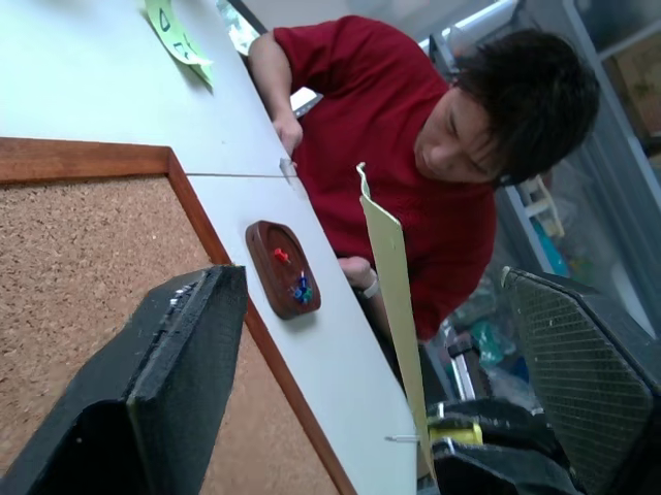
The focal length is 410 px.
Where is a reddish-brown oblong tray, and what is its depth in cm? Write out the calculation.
Position in the image: (281, 267)
Edge pixels: (263, 220), (301, 314)
Size in pixels = √((301 - 263)² + (314 - 220)²) = 101 px
Actual size ≈ 9.4 cm
Distance = focal length × actual size / size in pixels = 410 × 9.4 / 101 = 38.2 cm
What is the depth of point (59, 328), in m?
0.147
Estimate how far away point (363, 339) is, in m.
0.568
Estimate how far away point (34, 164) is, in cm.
16.3
